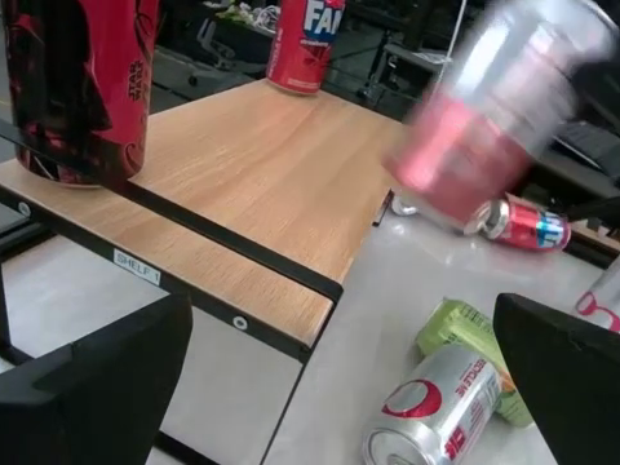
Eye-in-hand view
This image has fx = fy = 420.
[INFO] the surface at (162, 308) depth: 3.6 in
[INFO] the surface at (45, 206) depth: 8.2 in
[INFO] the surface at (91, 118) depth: 7.9 in
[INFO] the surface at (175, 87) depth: 130.6 in
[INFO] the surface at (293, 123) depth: 16.1 in
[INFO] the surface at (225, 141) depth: 13.0 in
